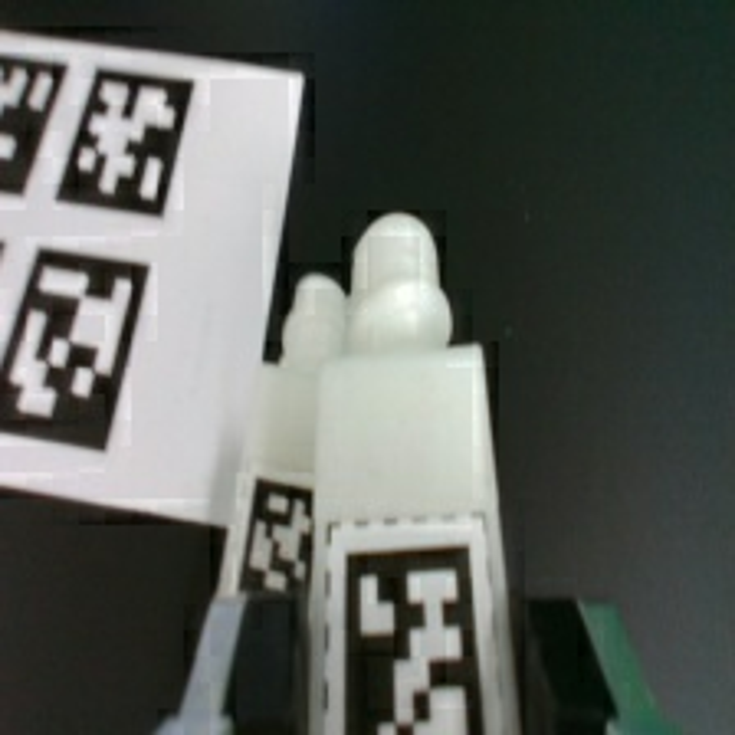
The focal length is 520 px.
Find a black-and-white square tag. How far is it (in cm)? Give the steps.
Pixel: (67, 349)
Endpoints: (13, 334), (124, 361)
Size in pixels = sqrt((124 - 13)^2 + (361 - 334)^2) = 114 px
Actual size: about 4.4 cm
Distance from the camera = focal length * actual size / size in pixels = 520 * 4.4 / 114 = 20.1 cm
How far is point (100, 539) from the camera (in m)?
0.174
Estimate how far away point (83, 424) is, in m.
0.186
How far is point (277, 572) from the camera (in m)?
0.142
